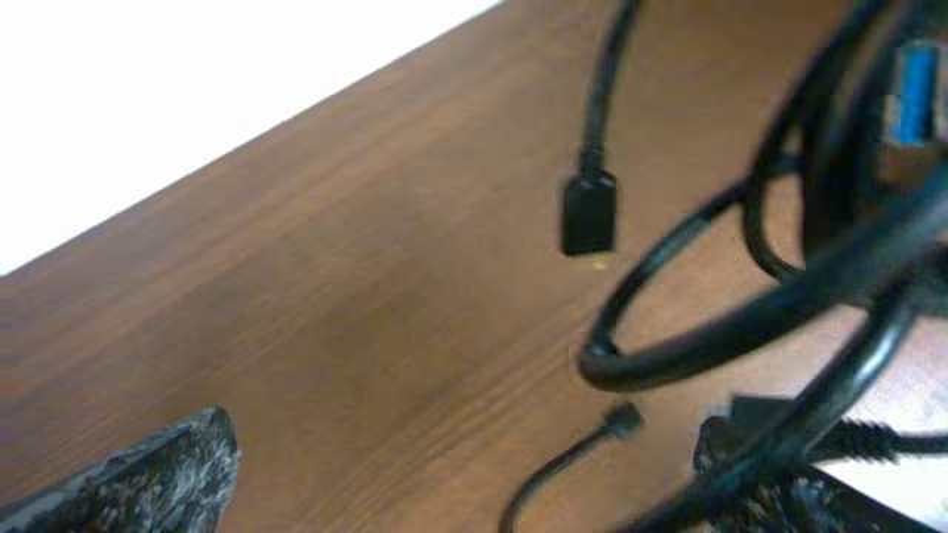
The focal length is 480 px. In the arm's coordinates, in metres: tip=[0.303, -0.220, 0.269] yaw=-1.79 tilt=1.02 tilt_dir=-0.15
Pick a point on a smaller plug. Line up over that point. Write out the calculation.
Smaller plug: at (624, 421)
Where the gripper would land: (516, 531)
Error right in the picture: about 0.083 m
Error up in the picture: about 0.073 m
Picture right, in the arm's axes = (cos(yaw), sin(yaw)) = (cos(-1.79), sin(-1.79)) = (-0.217, -0.976)
Picture up, in the arm's axes = (-sin(yaw), cos(yaw)) = (0.976, -0.217)
Move = error right * picture right + error up * picture up = 0.083 * (-0.217, -0.976) + 0.073 * (0.976, -0.217) = (0.053, -0.097) m
New position = tip + move = (0.303, -0.220) + (0.053, -0.097) = (0.356, -0.317) m
Length of the move = sqrt(0.053^2 + (-0.097)^2) = 0.111 m
Already lined up (within 0.02 m)? 0.111 >= 0.02, so no
